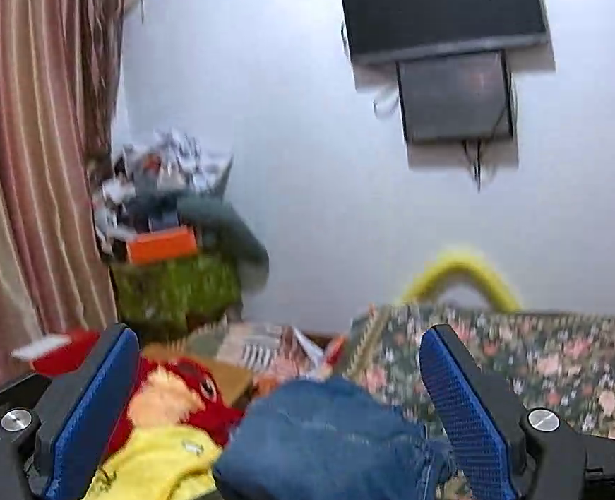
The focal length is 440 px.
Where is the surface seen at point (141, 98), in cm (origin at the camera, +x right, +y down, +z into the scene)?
(-86.3, -78.8, 205.6)

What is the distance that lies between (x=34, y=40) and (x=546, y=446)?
2.163 metres

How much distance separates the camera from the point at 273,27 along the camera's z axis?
5.350 ft

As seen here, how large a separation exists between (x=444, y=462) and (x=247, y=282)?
1.632m

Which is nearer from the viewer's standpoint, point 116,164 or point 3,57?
point 3,57

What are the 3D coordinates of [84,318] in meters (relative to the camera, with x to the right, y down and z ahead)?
(-0.957, 0.308, 1.690)

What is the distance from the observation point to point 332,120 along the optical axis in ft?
5.361

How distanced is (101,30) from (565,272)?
235.5cm

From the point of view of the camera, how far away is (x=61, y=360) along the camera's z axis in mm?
1072

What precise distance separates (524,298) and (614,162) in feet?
1.943

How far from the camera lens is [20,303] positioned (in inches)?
57.21

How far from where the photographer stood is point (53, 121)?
5.327ft

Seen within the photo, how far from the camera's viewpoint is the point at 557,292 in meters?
1.402

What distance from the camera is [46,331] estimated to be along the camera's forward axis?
1.582 m

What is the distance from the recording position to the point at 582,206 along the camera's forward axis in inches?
50.55

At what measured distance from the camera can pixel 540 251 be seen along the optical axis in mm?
1399

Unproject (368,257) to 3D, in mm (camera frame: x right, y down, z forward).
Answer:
(244, 30, 1715)

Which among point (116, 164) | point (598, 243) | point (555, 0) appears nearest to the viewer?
point (555, 0)

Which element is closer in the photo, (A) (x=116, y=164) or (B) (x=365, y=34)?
(B) (x=365, y=34)

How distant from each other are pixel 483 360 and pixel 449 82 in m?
0.957

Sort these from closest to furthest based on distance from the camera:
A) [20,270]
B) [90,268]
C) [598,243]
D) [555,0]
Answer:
[555,0] < [598,243] < [20,270] < [90,268]

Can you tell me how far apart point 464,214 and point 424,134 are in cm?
32.3

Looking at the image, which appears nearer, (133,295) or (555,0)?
(555,0)
